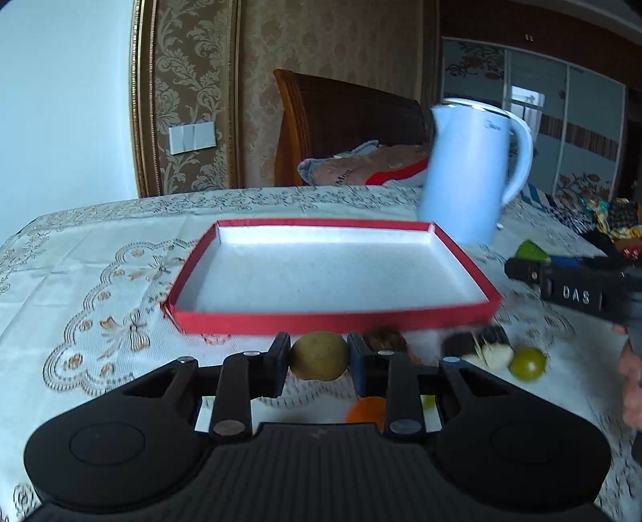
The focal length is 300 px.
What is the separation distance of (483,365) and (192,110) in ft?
3.338

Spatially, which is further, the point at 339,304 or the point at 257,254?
the point at 257,254

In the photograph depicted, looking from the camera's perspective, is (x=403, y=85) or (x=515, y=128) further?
(x=403, y=85)

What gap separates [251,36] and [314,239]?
104.2 cm

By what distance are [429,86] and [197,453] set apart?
3305 millimetres

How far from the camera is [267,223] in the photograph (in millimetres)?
403

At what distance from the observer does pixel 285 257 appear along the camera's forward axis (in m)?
0.382

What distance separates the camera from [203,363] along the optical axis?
22.9 cm

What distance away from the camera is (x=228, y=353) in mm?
242

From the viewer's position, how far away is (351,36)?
4.541ft

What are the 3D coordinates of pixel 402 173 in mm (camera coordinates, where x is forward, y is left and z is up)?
(1323, -396, 437)

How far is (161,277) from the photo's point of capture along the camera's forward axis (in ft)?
1.087

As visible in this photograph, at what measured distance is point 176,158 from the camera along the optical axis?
85.5 cm

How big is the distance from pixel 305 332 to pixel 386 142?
186.4 centimetres

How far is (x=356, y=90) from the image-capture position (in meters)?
1.508

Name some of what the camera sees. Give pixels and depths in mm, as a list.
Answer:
- brownish-green round fruit [319,355]: 128 mm
- wooden chair [345,128]: 1442 mm
- red tray [333,319]: 249 mm
- dark round fruit [385,339]: 234 mm
- green fruit [528,363]: 190 mm

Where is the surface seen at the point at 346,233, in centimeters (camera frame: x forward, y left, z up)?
(41.8, -3.9, 4.7)
